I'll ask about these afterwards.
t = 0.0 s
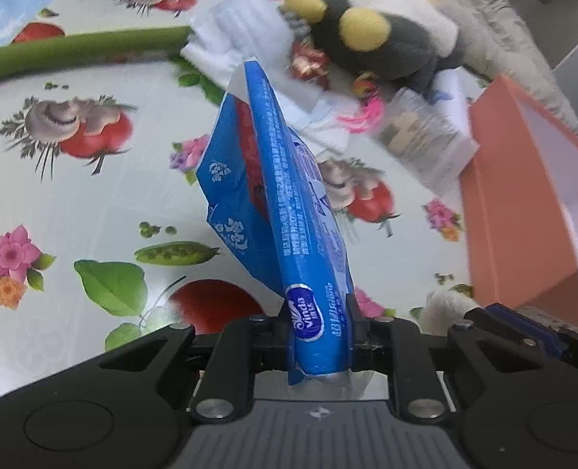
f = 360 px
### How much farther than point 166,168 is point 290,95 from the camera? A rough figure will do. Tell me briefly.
Roughly 0.09 m.

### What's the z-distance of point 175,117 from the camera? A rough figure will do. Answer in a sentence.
The camera is 0.30 m from point 175,117.

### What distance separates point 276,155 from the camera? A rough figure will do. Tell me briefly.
0.13 m or so.

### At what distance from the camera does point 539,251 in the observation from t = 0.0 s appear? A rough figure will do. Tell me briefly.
Approximately 0.25 m.

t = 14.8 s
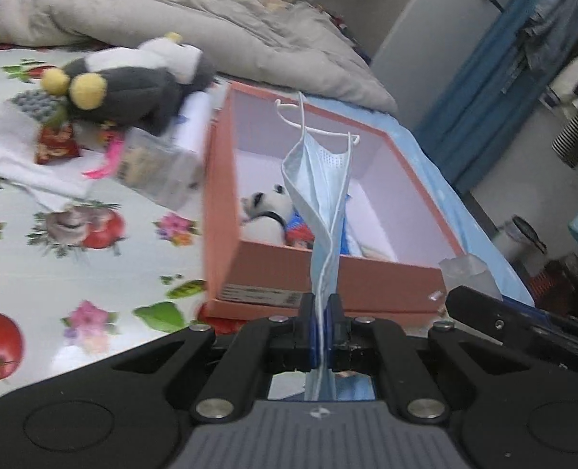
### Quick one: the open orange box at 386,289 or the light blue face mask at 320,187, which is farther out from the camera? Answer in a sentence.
The more distant is the open orange box.

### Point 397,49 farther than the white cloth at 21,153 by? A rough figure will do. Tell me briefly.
1.54 m more distance.

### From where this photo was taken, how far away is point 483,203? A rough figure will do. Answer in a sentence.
The camera is 2.32 m from point 483,203.

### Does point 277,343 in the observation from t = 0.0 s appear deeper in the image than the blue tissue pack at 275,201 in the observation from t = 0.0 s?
no

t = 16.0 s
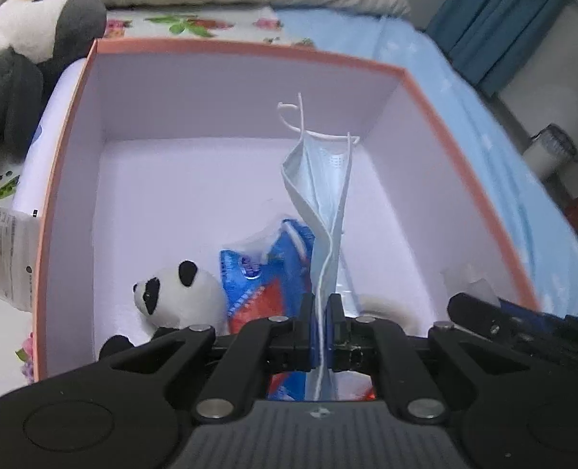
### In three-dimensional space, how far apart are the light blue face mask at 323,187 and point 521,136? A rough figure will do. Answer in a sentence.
It comes to 2.21 m.

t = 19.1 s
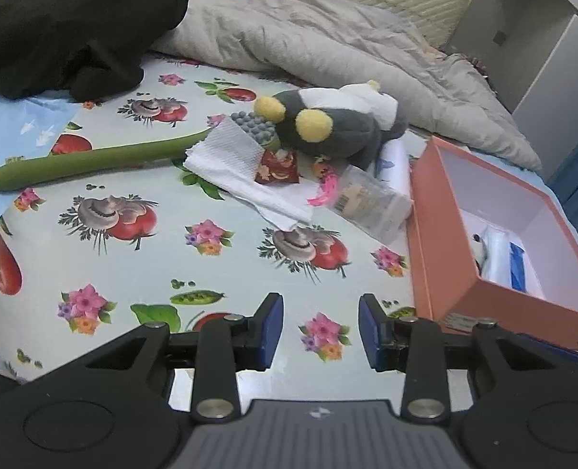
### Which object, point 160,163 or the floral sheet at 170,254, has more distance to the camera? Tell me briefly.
Point 160,163, I'd say.

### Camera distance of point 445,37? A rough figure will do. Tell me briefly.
Maybe 1.84 m.

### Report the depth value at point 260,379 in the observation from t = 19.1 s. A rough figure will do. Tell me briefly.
Looks like 0.33 m.

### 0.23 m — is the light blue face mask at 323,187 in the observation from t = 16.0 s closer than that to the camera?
yes

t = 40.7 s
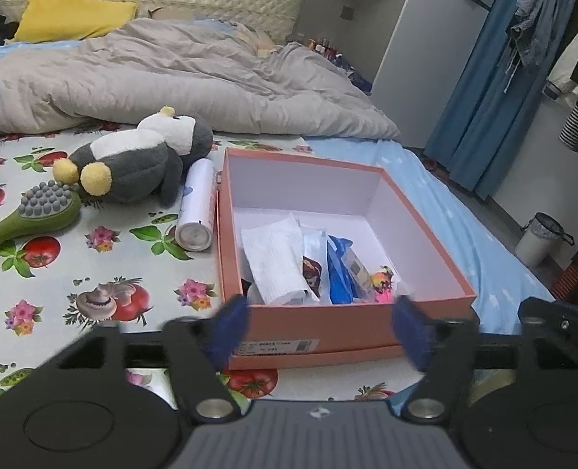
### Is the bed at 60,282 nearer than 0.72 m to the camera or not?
yes

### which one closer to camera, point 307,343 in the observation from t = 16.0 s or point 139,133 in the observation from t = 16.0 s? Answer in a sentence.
Point 307,343 in the observation from t = 16.0 s is closest.

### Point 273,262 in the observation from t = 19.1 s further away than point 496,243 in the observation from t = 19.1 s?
no

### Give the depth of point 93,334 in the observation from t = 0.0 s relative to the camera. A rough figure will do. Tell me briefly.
Around 0.19 m.

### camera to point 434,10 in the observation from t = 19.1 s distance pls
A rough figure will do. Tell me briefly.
Around 1.72 m.

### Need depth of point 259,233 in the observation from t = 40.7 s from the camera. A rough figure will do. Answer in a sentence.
It's roughly 0.52 m from the lens.

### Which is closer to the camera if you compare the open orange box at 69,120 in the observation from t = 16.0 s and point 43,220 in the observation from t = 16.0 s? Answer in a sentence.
Point 43,220 in the observation from t = 16.0 s is closer.

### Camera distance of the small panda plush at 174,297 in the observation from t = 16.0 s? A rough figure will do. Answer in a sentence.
It's roughly 0.21 m from the lens.

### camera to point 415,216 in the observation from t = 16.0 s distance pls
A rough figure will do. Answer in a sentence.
The depth is 0.35 m.

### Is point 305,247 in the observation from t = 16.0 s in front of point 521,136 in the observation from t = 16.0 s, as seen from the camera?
yes

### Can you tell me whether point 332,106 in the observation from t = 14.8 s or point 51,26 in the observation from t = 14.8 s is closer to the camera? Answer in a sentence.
I'd say point 51,26 in the observation from t = 14.8 s.

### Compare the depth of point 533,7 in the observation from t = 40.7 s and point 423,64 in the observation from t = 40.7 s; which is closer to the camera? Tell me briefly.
Going with point 533,7 in the observation from t = 40.7 s.

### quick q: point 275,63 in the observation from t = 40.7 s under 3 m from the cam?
yes

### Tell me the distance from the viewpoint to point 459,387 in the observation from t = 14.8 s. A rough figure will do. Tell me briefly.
0.07 m or so.

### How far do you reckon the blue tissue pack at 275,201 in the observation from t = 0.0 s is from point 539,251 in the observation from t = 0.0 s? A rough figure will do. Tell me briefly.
Roughly 0.26 m.

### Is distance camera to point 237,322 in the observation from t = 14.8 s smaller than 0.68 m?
yes

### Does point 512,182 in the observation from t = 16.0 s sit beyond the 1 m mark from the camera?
no

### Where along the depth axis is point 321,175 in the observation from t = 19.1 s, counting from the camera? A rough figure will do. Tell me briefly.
About 0.58 m.

